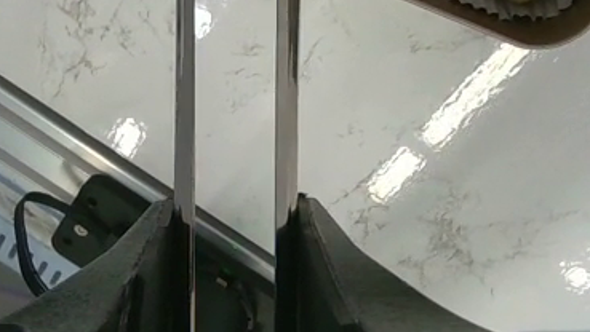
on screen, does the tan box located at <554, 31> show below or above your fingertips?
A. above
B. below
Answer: A.
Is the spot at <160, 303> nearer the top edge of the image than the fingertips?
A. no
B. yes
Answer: A.
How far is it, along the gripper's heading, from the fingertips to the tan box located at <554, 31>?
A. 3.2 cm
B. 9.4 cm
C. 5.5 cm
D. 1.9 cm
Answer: B.
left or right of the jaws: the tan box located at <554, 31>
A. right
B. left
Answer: A.
